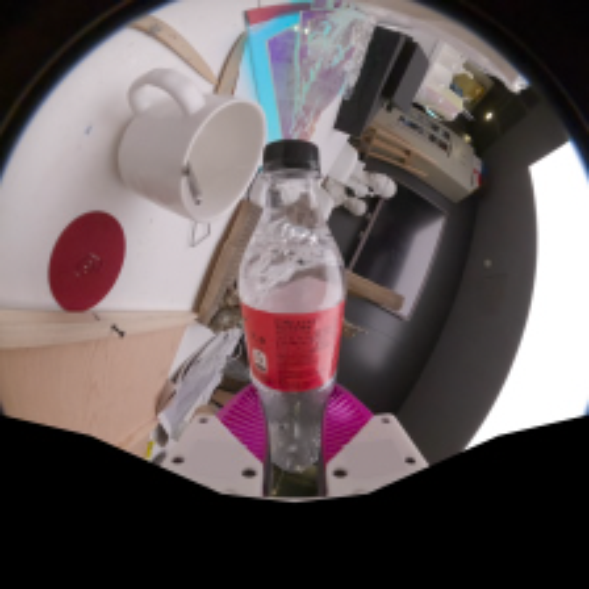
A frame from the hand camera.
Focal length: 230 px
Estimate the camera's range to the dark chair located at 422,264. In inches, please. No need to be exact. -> It's roughly 92 inches from the lens.
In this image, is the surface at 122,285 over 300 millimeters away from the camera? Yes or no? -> no
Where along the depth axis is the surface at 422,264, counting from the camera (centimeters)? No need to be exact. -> Around 234 centimeters.
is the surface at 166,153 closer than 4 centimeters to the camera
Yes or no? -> no
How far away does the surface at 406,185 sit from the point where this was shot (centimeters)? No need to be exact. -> Roughly 230 centimeters.
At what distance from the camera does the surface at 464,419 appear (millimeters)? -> Estimated at 1395 millimeters.
